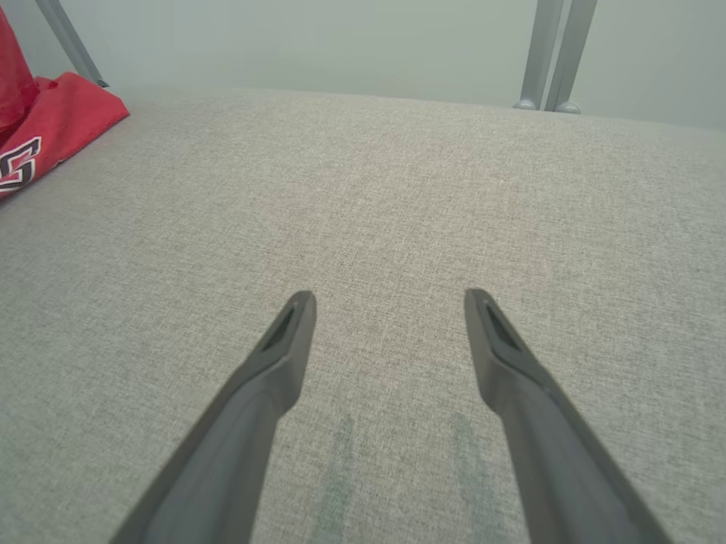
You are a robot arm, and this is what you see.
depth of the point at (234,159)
30.5 cm.
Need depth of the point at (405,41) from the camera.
61.4 cm.
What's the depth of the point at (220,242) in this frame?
23.8 cm.
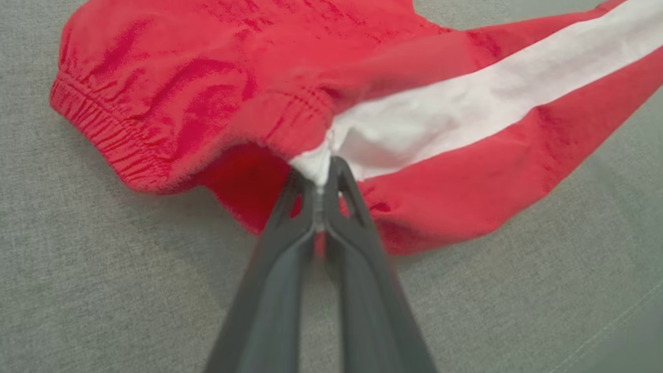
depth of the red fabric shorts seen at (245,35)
24.2 cm.
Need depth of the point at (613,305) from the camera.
26.5 cm.
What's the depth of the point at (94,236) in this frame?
17.4 cm.
